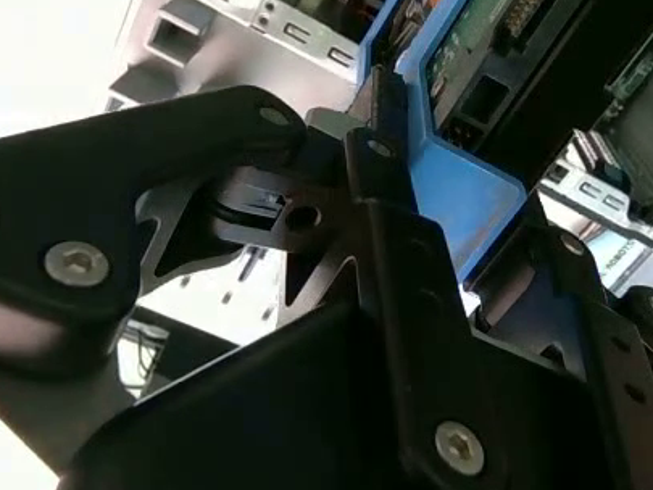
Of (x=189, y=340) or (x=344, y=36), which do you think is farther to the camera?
(x=189, y=340)

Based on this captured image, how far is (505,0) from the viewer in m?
0.124

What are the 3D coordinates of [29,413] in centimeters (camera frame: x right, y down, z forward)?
(-3.1, 1.7, 7.2)

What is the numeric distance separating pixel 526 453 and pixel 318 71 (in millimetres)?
410

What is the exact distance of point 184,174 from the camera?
9.5cm

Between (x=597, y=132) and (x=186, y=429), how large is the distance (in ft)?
1.462

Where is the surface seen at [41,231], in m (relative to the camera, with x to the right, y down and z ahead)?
(-0.032, -0.002, 0.077)

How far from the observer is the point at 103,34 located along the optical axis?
1.532 feet

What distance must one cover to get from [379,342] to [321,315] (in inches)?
0.45

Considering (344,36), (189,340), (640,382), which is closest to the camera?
(640,382)

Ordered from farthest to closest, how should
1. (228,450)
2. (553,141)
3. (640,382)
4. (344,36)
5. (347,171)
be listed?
1. (344,36)
2. (553,141)
3. (347,171)
4. (640,382)
5. (228,450)

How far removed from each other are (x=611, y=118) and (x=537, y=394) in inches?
16.34

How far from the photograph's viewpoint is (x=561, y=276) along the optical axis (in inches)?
4.49

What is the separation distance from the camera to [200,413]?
0.226ft

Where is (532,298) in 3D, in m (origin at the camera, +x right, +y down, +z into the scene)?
(0.039, 0.010, 0.119)

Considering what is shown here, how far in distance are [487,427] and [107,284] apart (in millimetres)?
45

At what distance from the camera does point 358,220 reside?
0.099 meters

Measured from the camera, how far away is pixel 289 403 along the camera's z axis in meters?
0.074

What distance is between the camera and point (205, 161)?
3.86 inches

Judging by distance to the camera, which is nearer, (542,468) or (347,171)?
(542,468)

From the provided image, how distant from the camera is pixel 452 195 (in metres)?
0.131

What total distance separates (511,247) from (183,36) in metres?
0.365

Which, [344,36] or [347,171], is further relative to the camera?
[344,36]
